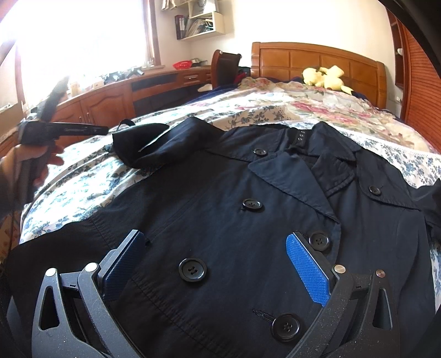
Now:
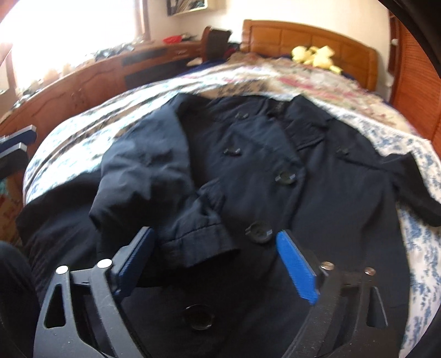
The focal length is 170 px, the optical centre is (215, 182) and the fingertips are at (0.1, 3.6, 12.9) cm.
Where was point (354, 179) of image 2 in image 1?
[390, 227]
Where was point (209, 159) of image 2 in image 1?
[224, 217]
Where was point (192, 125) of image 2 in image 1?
[202, 165]
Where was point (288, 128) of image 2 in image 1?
[314, 167]
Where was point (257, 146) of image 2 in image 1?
[282, 194]
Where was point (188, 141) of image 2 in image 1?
[196, 189]
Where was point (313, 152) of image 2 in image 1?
[345, 198]
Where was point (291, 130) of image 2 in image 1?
[318, 169]
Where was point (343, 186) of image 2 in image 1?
[381, 241]
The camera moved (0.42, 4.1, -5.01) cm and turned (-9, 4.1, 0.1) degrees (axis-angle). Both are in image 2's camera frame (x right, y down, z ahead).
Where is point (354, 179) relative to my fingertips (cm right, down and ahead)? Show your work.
Match in image 1: (390, 227)
Lens distortion: too large to triangulate
Depth ≈ 19.2 cm
Right of the camera ≈ 20.8 cm
Down from the camera ≈ -0.4 cm
Offset = (right, down, depth) - fingertips = (20.8, -0.4, 19.2) - (0.1, 3.6, 12.9) = (20.7, -4.0, 6.3) cm
Between the fingers? no
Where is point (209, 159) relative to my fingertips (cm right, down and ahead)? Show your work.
Match in image 1: (224, 217)
Lens distortion: small
Corrected for the turn = (224, 217) rotated by (9, -4.1, -0.1) degrees = (212, 190)
Shift in y = 190 - 159 = 31 px
Pixels from centre = 190 - 182 = 8 px
Depth = (focal length · move down - pixels from centre · move ahead) / shift = (170 · 4.1 - 8 · (-5.01)) / 31 = (697 - (-40.08)) / 31 = 737.08 / 31 = 23.8 cm
Right of the camera = (x - centre x) · depth / focal length = (209 - 215) · 23.8 / 170 = -0.8 cm
Down from the camera = (y - centre y) · depth / focal length = (159 - 182) · 23.8 / 170 = -3.2 cm
Offset = (right, down, depth) - fingertips = (-0.8, -3.2, 23.8) - (0.1, 3.6, 12.9) = (-0.9, -6.8, 10.9) cm
Between the fingers? no
